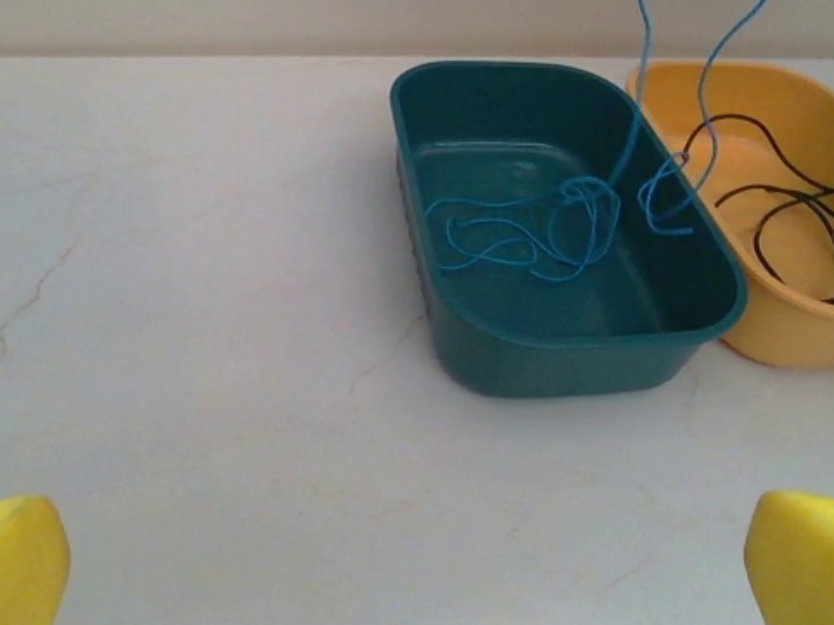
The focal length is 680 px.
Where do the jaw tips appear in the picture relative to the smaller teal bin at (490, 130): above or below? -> Below.
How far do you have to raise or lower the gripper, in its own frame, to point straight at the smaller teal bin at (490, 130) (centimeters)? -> Down 4.7 cm.
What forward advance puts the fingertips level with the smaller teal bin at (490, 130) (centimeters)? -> 42.3 cm.
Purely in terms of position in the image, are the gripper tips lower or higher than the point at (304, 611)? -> Higher.
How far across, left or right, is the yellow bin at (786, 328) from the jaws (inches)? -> Right 8.0 in.
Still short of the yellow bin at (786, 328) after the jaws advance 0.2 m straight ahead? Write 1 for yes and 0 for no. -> 1
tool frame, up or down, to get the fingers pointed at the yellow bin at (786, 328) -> Down.
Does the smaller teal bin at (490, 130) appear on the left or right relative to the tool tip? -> Right.
